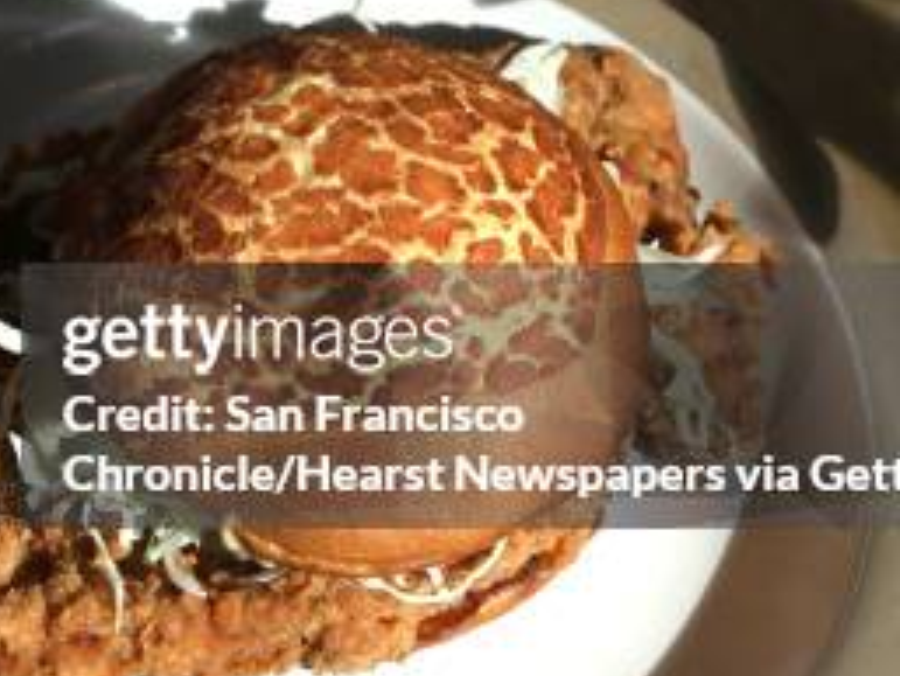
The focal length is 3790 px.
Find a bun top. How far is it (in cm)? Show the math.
Location: (348, 166)
Edges: (96, 166), (600, 166)
Size in pixels = 600 - 96 = 504 px
True size ≈ 10.3 cm
Depth = focal length * true size / size in pixels = 3790 * 10.3 / 504 = 77.5 cm
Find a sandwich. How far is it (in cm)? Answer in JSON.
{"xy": [236, 197], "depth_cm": 76.6}
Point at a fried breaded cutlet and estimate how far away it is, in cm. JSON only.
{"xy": [68, 597], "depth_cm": 77.1}
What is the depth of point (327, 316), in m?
0.756
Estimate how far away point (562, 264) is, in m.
0.770
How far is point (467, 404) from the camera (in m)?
0.763
